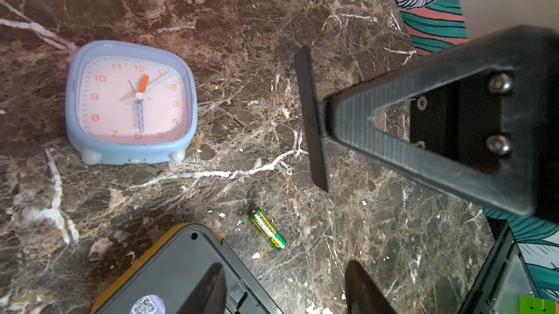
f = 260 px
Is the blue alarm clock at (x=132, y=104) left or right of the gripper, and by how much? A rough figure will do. Left 12 centimetres
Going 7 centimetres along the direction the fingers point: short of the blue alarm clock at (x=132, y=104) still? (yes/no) Yes
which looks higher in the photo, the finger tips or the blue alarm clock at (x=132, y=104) The blue alarm clock at (x=132, y=104)
